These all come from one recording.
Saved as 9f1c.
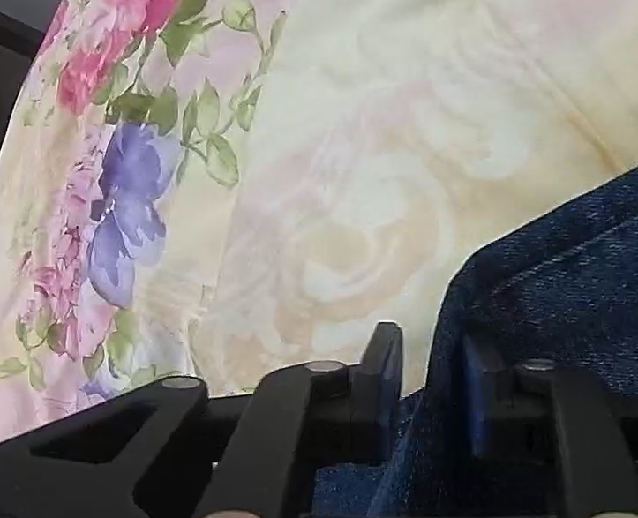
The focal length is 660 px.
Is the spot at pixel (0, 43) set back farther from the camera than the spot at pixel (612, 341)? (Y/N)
Y
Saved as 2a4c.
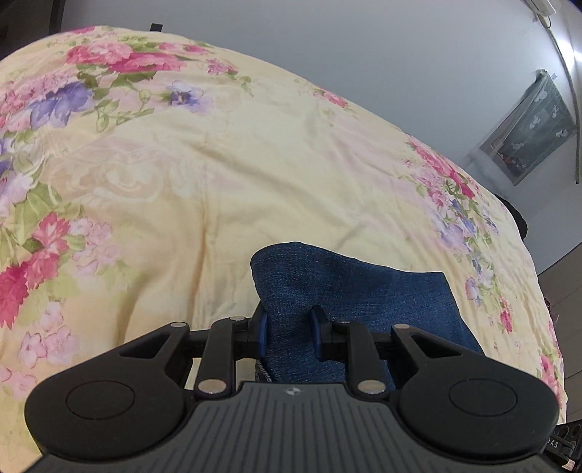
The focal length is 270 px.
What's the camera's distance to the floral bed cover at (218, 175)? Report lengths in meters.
The distance from the camera to the floral bed cover at (218, 175) is 0.281 meters.
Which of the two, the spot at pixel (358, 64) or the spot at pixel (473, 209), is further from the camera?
Out of the spot at pixel (358, 64) and the spot at pixel (473, 209), the one further from the camera is the spot at pixel (358, 64).
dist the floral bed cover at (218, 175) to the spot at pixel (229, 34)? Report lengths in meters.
The distance from the floral bed cover at (218, 175) to the spot at pixel (229, 34) is 1.490 meters.
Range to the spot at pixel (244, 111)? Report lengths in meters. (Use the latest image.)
Measured from the camera, the spot at pixel (244, 111) is 0.376 meters away.
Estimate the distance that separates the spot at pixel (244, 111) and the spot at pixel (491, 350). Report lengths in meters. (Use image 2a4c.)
Measured in 3D, the distance from the spot at pixel (244, 111) to the spot at pixel (491, 350) is 0.588 meters.
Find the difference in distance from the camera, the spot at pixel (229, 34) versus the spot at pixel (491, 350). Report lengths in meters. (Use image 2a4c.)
Taking the spot at pixel (491, 350) as the reference, the spot at pixel (229, 34) is farther away by 0.831 meters.
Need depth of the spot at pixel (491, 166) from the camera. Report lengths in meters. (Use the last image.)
The camera is separated from the spot at pixel (491, 166) by 1.918 meters.
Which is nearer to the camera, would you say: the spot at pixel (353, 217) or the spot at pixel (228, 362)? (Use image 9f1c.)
Of the two, the spot at pixel (353, 217) and the spot at pixel (228, 362), the one nearest the camera is the spot at pixel (353, 217).
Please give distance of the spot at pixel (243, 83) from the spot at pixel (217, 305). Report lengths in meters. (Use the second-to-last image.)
The spot at pixel (243, 83) and the spot at pixel (217, 305) sit about 0.103 meters from each other.
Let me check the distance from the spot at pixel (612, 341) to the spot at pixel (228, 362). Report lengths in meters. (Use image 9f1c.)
The distance from the spot at pixel (612, 341) to the spot at pixel (228, 362) is 0.165 meters.
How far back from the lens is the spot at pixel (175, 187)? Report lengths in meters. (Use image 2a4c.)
The estimated depth of the spot at pixel (175, 187) from the camera is 0.243 meters.
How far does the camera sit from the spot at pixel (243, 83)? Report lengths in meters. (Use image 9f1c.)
The distance from the camera to the spot at pixel (243, 83) is 0.298 meters.
